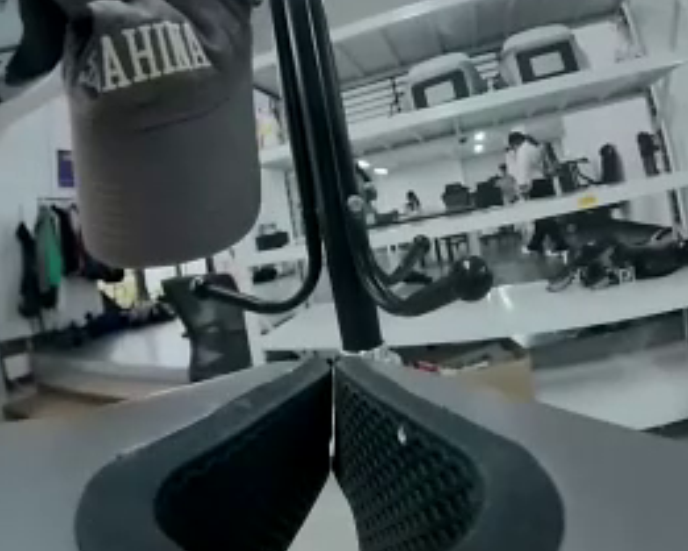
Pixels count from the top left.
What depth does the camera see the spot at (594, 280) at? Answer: 140.6 centimeters, roughly.
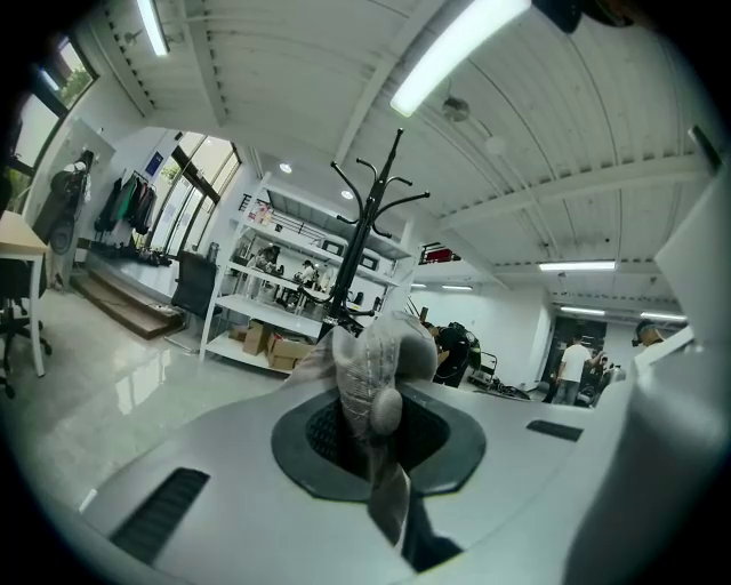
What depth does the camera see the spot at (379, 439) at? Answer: 7.6 centimeters, roughly.
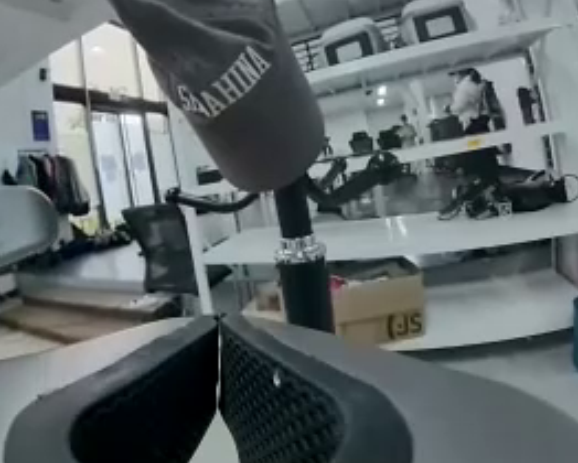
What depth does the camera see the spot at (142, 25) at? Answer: 16.3 centimeters, roughly.
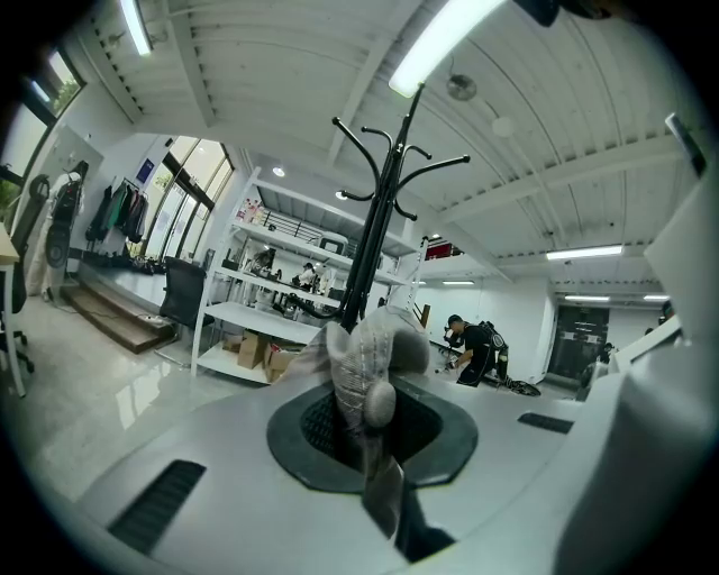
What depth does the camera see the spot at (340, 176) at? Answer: 196.2 centimeters, roughly.
